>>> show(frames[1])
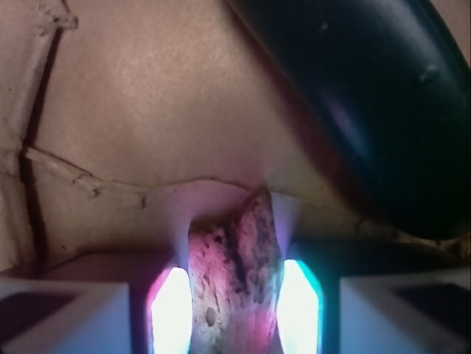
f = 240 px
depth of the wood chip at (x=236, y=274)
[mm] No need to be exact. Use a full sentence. Along the camera's viewing axis, the wood chip at (x=236, y=274) is 55 mm out.
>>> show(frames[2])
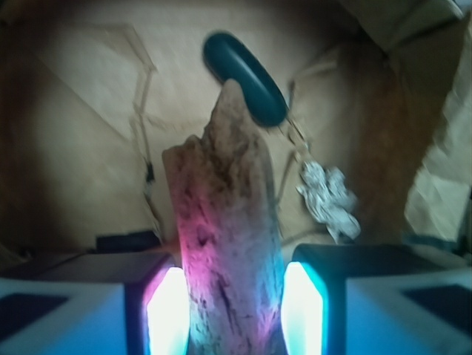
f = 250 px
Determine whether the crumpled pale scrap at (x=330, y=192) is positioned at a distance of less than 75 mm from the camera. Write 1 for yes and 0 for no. 0
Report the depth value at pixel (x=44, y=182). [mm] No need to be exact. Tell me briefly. In camera coordinates, pixel (x=44, y=182) has a depth of 156 mm.
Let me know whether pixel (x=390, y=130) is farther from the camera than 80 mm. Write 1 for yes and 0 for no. 1
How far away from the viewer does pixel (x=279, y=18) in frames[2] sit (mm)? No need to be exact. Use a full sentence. Seen from the camera, pixel (x=279, y=18) in frames[2] lies at a depth of 161 mm.
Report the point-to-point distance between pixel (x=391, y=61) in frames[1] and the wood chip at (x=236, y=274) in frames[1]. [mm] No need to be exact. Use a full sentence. The wood chip at (x=236, y=274) in frames[1] lies at a distance from pixel (x=391, y=61) in frames[1] of about 49 mm.
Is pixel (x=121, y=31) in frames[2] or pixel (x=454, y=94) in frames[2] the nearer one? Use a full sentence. Of pixel (x=121, y=31) in frames[2] and pixel (x=454, y=94) in frames[2], the shallower in depth is pixel (x=454, y=94) in frames[2].
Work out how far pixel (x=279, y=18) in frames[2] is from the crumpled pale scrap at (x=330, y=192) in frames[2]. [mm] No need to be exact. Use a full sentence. The segment joining pixel (x=279, y=18) in frames[2] and the crumpled pale scrap at (x=330, y=192) in frames[2] has a length of 122 mm.
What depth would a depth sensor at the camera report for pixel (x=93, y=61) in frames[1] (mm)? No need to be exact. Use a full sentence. The z-distance from the camera to pixel (x=93, y=61) in frames[1] is 51 mm.
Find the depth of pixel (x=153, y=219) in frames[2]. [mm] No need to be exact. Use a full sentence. From where the picture was taken, pixel (x=153, y=219) in frames[2] is about 178 mm away.
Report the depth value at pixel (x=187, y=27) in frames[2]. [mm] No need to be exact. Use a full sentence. In camera coordinates, pixel (x=187, y=27) in frames[2] has a depth of 152 mm.
